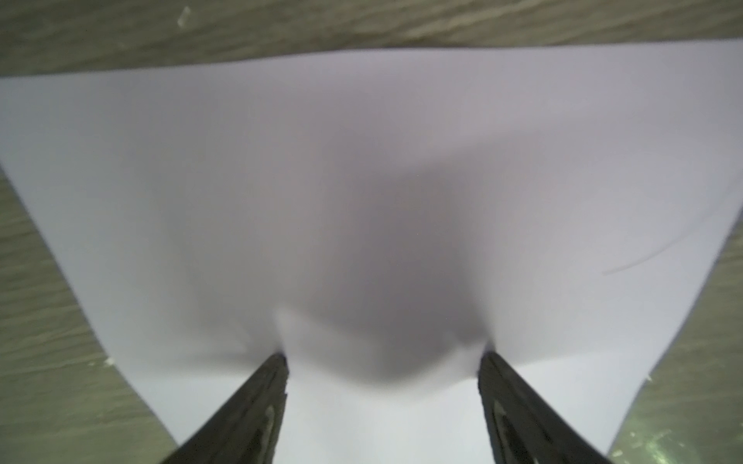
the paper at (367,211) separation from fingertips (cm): 6
